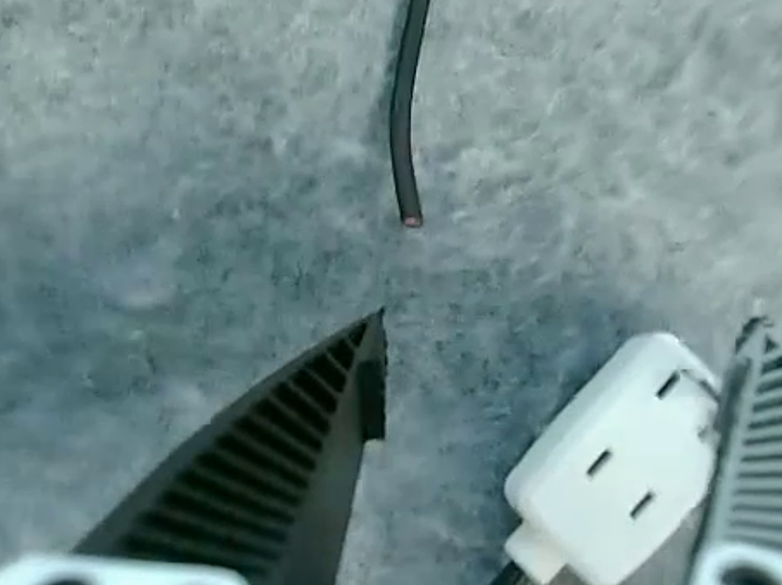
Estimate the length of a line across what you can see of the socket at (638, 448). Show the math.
Physical size ≈ 6.1 cm
Edge pixels: (525, 573), (710, 370)
Apparent size = √((710 − 525)² + (573 − 370)²) = 275 px
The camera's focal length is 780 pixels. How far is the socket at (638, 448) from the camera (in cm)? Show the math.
Depth = focal length × physical size / apparent size = 780 × 6.1 / 275 = 17.3 cm
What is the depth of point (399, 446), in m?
0.204
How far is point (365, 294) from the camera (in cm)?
22.2
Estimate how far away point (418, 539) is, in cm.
19.3
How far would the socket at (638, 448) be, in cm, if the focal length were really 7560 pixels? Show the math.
Depth = focal length × physical size / apparent size = 7560 × 6.1 / 275 = 167.7 cm
